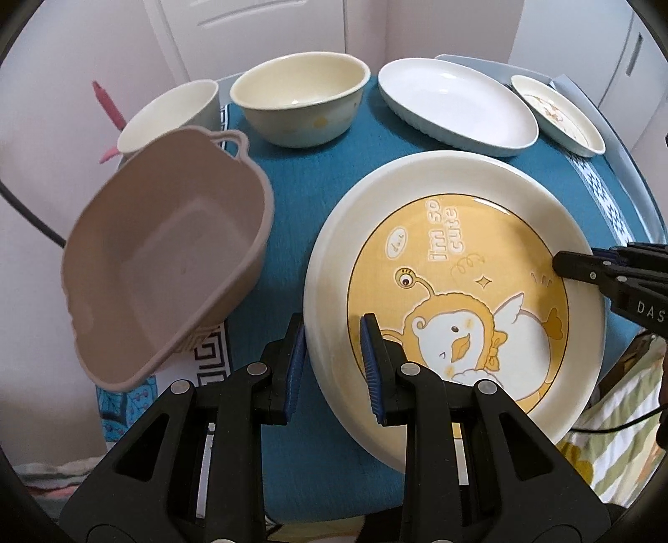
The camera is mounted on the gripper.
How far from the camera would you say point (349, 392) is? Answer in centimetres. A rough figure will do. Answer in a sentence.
The camera is separated from point (349, 392) by 10 centimeters.
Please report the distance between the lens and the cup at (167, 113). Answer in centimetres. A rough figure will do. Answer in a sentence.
Seen from the camera, the cup at (167, 113) lies at a depth of 20 centimeters.
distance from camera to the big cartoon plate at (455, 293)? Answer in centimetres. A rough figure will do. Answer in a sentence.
From the lens, the big cartoon plate at (455, 293) is about 14 centimeters away.
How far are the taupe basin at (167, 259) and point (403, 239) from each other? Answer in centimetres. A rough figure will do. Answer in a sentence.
The straight-line distance between the taupe basin at (167, 259) and point (403, 239) is 17 centimeters.
